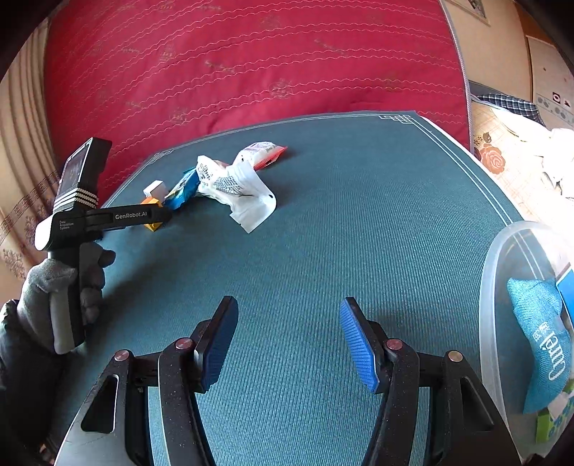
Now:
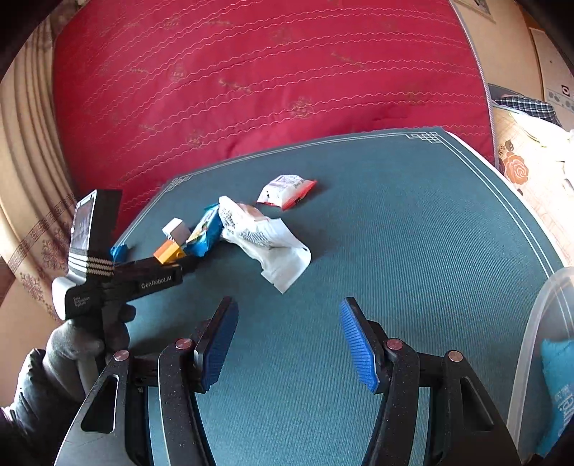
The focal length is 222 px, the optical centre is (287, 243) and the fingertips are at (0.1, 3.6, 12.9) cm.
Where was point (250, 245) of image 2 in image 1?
[222, 193]
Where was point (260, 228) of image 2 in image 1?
[231, 172]
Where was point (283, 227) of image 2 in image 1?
[250, 170]
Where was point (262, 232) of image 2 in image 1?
[232, 176]
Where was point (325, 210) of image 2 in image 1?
[294, 170]
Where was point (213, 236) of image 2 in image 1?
[190, 191]
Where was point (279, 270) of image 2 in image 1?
[247, 212]
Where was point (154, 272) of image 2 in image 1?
[131, 207]
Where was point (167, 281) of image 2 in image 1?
[142, 216]
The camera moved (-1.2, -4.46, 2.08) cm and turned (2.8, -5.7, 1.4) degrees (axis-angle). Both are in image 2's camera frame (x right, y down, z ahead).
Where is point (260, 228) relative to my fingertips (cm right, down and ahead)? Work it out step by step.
Same point in image 1: (231, 172)
Lens distortion: too large to triangulate
Depth ≈ 19.0 cm
Right of the camera = (x - centre x) × depth / focal length = (260 - 287) × 19.0 / 222 = -2.3 cm
Down from the camera = (y - centre y) × depth / focal length = (228 - 243) × 19.0 / 222 = -1.3 cm
Offset = (right, down, depth) - fingertips = (-2.3, -1.3, 19.0) - (0.1, 3.6, 12.9) = (-2.4, -4.9, 6.1) cm
Would closing now pinch that exact spot? no
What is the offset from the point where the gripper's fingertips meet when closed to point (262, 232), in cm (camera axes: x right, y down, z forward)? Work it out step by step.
Same point in image 1: (232, 176)
Lens distortion: too large to triangulate
Depth ≈ 19.2 cm
Right of the camera = (x - centre x) × depth / focal length = (262 - 287) × 19.2 / 222 = -2.2 cm
Down from the camera = (y - centre y) × depth / focal length = (232 - 243) × 19.2 / 222 = -1.0 cm
Offset = (right, down, depth) - fingertips = (-2.2, -1.0, 19.2) - (0.1, 3.6, 12.9) = (-2.3, -4.6, 6.3) cm
Would closing now pinch that exact spot? no
